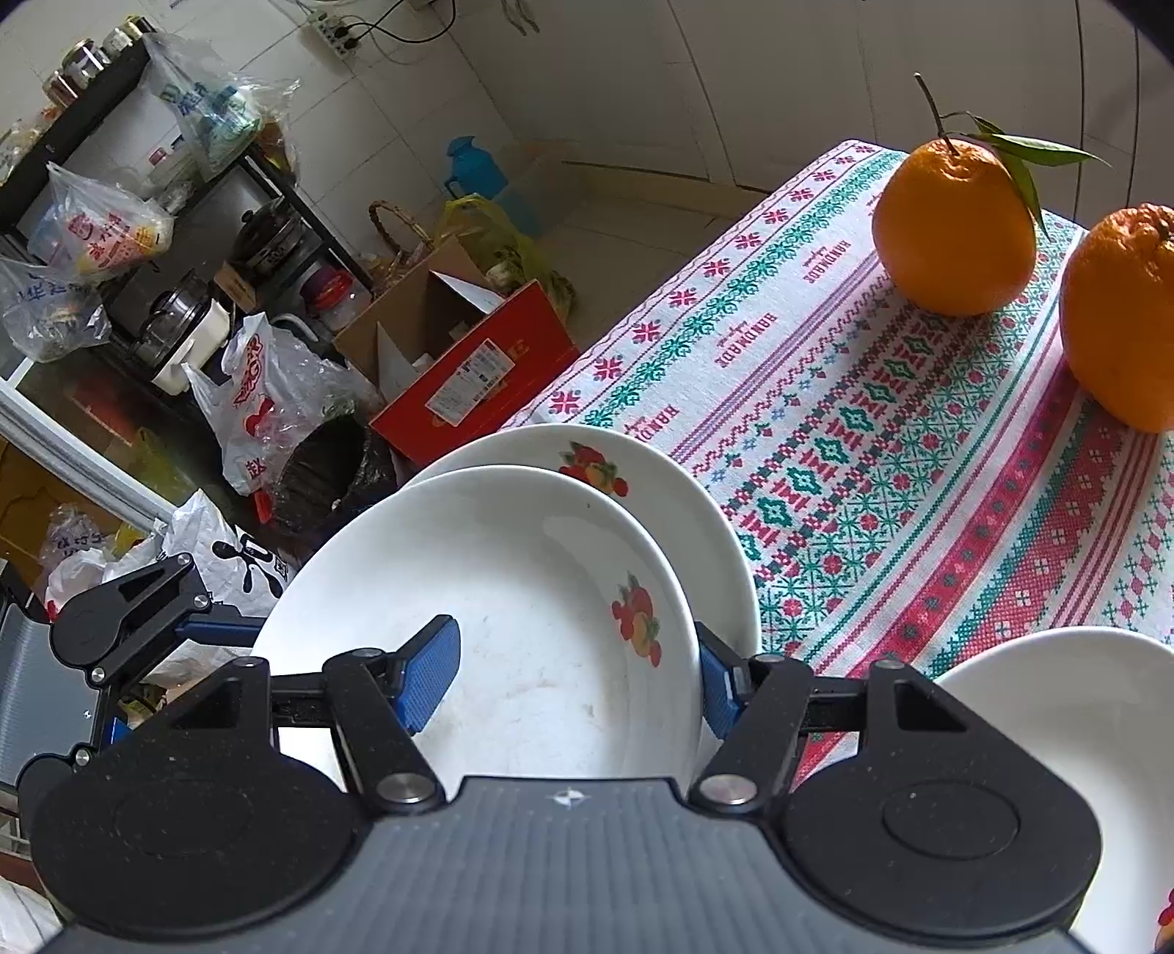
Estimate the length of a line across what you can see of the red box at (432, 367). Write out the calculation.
Physical size ≈ 29.0 cm
Edges: (375, 416), (534, 281)
Size in the image = √((534 − 375)² + (416 − 281)²) = 209 px
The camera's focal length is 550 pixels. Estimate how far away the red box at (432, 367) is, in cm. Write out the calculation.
Distance from the camera = focal length × physical size / size in the image = 550 × 29.0 / 209 = 76.3 cm
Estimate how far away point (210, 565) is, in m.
0.69
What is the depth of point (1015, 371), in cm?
17.4
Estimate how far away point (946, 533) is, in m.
0.16
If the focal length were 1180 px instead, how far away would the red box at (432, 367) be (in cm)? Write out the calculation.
Distance from the camera = focal length × physical size / size in the image = 1180 × 29.0 / 209 = 163.7 cm
